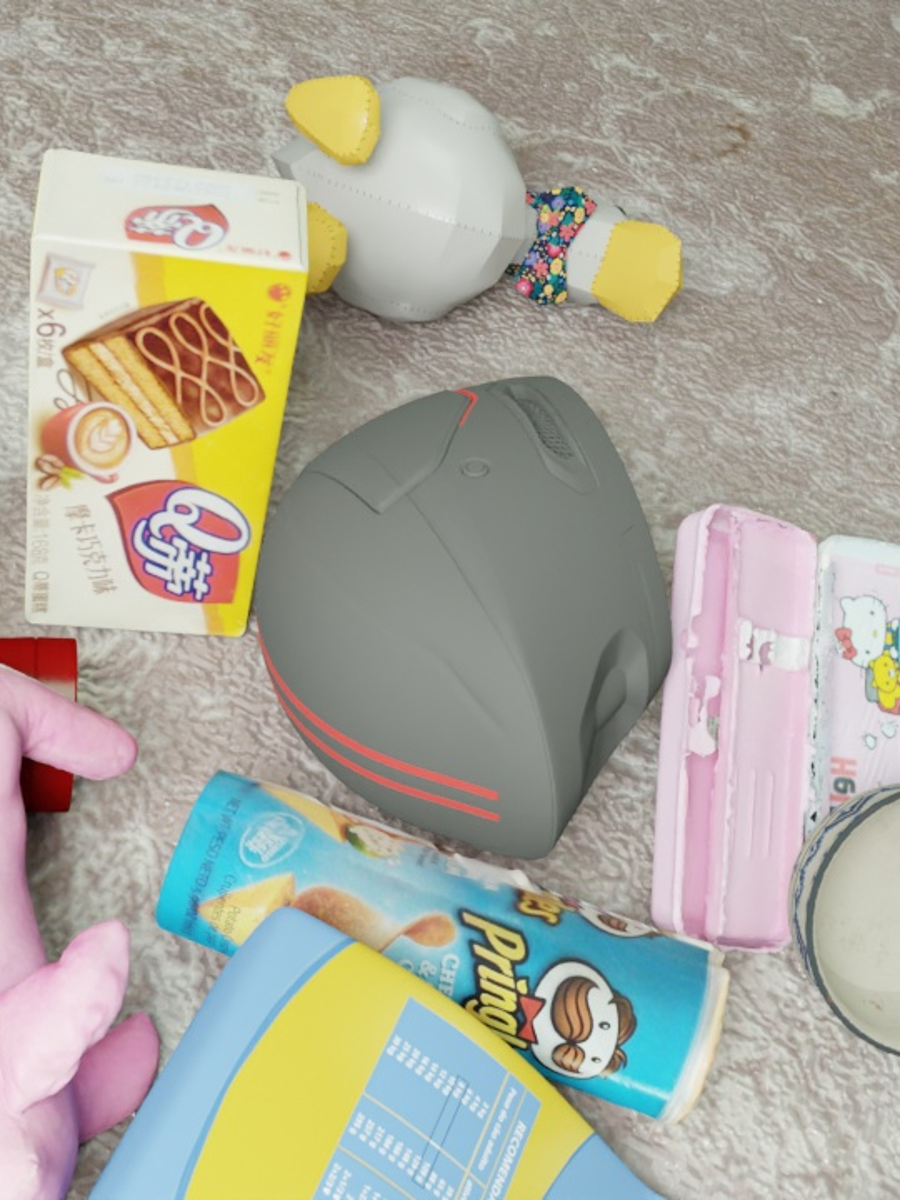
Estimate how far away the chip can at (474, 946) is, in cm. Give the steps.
Edges: (175, 842), (716, 1051)
Actual size across the line of sight ≈ 24.0 cm
Size in the image = sqrt((716 - 175)^2 + (1051 - 842)^2) = 580 px
Focal length ≈ 1530 px
Distance from the camera = focal length * actual size / size in the image = 1530 * 24.0 / 580 = 63.3 cm
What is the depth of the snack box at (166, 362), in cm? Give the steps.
Edges: (178, 166), (147, 632)
Actual size across the line of sight ≈ 21.1 cm
Size in the image = sqrt((178 - 147)^2 + (632 - 166)^2) = 467 px
Distance from the camera = focal length * actual size / size in the image = 1530 * 21.1 / 467 = 69.1 cm
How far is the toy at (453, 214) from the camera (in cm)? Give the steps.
Edges: (310, 237), (681, 242)
Actual size across the line of sight ≈ 22.8 cm
Size in the image = sqrt((681 - 310)^2 + (242 - 237)^2) = 371 px
Distance from the camera = focal length * actual size / size in the image = 1530 * 22.8 / 371 = 94.0 cm
